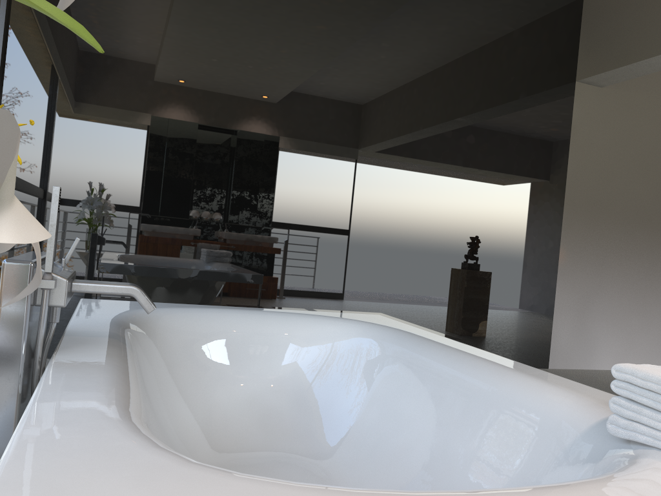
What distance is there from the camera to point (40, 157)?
327cm

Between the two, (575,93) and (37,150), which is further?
(575,93)

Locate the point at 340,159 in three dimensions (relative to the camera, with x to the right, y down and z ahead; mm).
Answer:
(68, -567, 3908)

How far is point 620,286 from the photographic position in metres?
4.82

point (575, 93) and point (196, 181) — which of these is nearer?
point (196, 181)

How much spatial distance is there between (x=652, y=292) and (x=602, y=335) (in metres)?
0.64

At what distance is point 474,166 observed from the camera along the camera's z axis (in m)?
4.28

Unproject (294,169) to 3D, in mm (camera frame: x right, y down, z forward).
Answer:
(-238, -482, 3796)

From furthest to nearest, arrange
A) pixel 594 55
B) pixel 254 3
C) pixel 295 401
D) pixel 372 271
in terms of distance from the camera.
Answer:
1. pixel 594 55
2. pixel 372 271
3. pixel 254 3
4. pixel 295 401

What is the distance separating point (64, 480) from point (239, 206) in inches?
120

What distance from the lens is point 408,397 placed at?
1.95 meters

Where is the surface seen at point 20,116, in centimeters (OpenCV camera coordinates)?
(-175, -71, 323)

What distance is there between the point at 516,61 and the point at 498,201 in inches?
42.8

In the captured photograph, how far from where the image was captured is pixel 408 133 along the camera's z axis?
4.08 m

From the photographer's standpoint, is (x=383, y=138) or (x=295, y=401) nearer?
(x=295, y=401)

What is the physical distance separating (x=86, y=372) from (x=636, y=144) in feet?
16.1

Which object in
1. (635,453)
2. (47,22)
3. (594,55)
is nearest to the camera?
(635,453)

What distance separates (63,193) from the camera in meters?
3.32

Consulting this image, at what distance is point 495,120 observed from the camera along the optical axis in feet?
14.2

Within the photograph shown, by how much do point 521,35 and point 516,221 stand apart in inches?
56.2

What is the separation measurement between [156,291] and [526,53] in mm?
3251

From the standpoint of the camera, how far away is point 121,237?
11.3 ft

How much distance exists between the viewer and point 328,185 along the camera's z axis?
3881 millimetres
